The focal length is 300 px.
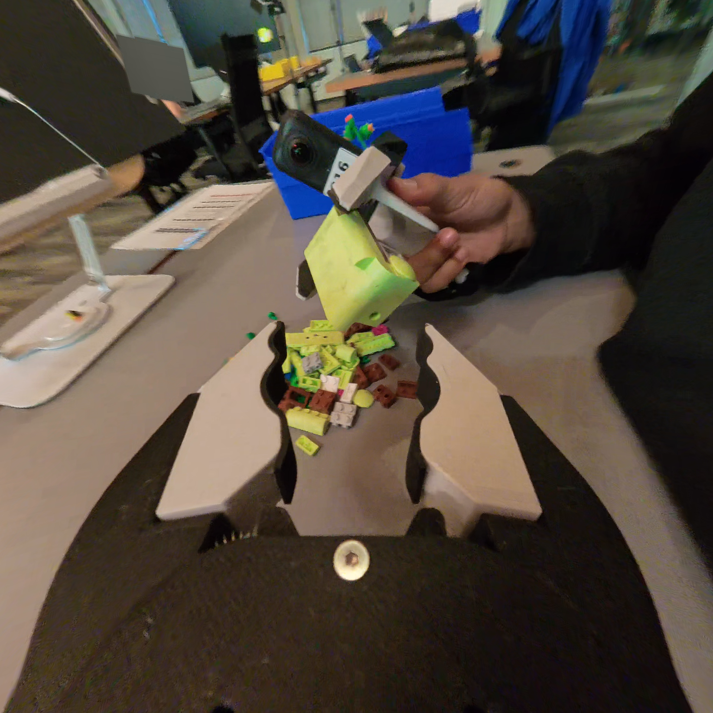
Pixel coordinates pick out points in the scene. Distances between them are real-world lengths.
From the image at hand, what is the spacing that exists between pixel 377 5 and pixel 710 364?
6638 mm

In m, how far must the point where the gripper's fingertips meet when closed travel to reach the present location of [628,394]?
0.170

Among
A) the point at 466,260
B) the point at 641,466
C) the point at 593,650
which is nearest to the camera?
the point at 593,650

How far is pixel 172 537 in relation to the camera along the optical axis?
57 millimetres

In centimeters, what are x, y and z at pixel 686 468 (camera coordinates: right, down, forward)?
(15.7, 5.3, 14.2)

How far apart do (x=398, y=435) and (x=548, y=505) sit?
146mm

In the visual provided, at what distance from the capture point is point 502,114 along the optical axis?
67.12 inches

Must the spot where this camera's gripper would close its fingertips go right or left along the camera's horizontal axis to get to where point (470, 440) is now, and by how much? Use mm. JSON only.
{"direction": "right", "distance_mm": 29}

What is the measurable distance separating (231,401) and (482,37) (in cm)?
229.2

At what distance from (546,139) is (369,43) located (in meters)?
1.268

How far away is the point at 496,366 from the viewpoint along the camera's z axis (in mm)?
231

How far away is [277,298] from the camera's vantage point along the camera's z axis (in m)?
0.348

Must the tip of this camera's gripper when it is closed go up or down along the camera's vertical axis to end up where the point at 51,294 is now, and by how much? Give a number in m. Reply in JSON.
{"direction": "up", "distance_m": 0.081}

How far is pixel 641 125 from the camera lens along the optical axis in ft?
7.849

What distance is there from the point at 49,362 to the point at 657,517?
1.751 ft

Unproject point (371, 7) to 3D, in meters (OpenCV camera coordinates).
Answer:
(0.214, -5.095, 4.369)

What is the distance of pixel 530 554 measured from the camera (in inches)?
2.15

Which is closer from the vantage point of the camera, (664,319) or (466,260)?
(664,319)

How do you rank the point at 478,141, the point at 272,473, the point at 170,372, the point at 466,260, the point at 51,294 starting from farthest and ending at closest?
1. the point at 478,141
2. the point at 51,294
3. the point at 170,372
4. the point at 466,260
5. the point at 272,473

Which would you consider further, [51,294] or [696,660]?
[51,294]

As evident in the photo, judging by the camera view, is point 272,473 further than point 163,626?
Yes

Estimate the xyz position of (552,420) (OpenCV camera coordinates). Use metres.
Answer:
(0.127, 0.042, 0.195)

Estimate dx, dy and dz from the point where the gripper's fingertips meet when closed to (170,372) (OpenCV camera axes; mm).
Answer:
(-182, 30, 140)

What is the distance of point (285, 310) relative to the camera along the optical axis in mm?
330

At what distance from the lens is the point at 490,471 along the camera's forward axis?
0.227 feet

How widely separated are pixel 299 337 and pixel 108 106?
0.329 meters

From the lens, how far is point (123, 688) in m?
0.038
